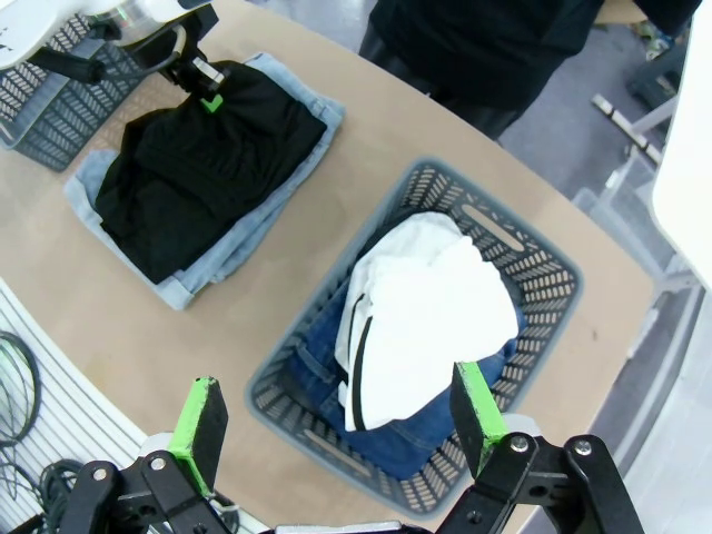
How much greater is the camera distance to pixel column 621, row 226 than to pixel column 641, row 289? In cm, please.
approximately 82.0 centimetres
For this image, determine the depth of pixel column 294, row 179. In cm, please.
approximately 47.6 centimetres
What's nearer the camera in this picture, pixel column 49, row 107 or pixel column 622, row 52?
pixel column 49, row 107
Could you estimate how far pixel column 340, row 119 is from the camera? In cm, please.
approximately 47.9 centimetres
